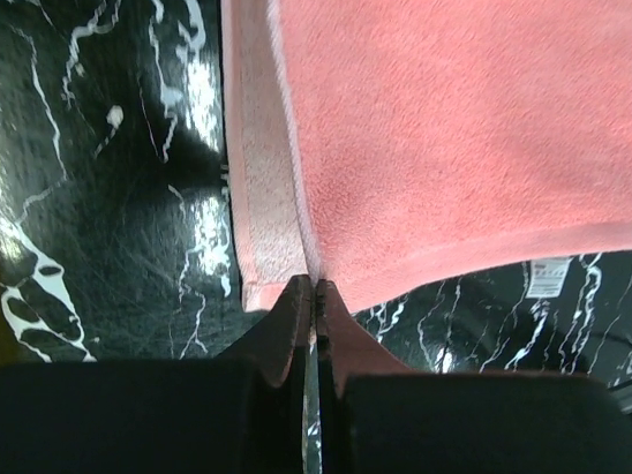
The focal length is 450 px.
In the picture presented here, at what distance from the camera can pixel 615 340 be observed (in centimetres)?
38.3

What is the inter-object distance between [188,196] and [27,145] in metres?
0.06

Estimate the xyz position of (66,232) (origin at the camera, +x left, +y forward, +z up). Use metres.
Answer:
(0.096, 0.172, 0.002)

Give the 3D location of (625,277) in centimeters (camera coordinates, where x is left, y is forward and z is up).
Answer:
(-24.4, 34.8, -3.2)

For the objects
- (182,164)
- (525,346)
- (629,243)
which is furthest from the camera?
(525,346)

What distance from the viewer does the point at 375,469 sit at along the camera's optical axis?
1.26 inches

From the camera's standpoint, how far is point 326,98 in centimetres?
17.7

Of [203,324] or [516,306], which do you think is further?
[516,306]

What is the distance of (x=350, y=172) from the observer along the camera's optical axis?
0.17 metres

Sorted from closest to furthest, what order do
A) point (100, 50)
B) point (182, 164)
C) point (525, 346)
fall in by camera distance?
point (100, 50), point (182, 164), point (525, 346)

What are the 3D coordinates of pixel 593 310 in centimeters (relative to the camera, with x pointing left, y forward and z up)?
(-21.9, 34.9, -5.8)

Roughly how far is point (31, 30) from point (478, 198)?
185 millimetres

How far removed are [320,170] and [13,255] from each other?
0.12 m

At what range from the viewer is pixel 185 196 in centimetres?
18.5

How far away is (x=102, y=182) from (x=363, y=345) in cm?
12.8

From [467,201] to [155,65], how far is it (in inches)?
5.60

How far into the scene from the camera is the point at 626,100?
0.747 feet

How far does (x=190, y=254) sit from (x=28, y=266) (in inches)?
2.40

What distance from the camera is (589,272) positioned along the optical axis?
12.81 inches

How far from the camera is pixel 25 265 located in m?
0.17

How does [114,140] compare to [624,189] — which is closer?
[114,140]

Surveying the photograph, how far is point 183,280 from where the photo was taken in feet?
0.66

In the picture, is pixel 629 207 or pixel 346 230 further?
pixel 629 207
